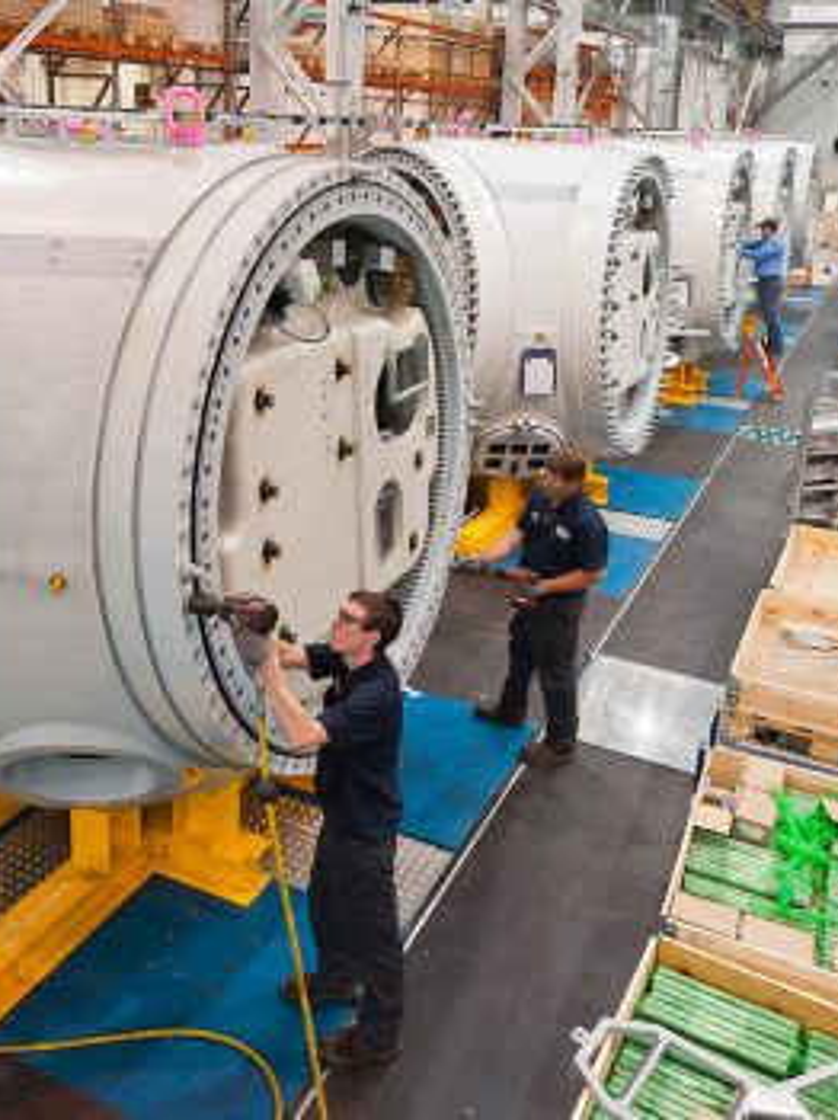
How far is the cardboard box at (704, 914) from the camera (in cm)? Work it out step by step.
Edges: (669, 905), (738, 926)
Real span: about 21.5 cm
Apparent span = sqrt((738 - 669)^2 + (926 - 905)^2) = 72 px
Focal length: about 1160 px
Distance from the camera = focal length * real span / apparent span = 1160 * 21.5 / 72 = 346.4 cm
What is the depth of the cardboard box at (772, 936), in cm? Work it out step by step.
Edges: (738, 928), (816, 951)
Real span: about 23.7 cm
Apparent span = sqrt((816 - 738)^2 + (951 - 928)^2) = 81 px
Distance from the camera = focal length * real span / apparent span = 1160 * 23.7 / 81 = 339.4 cm
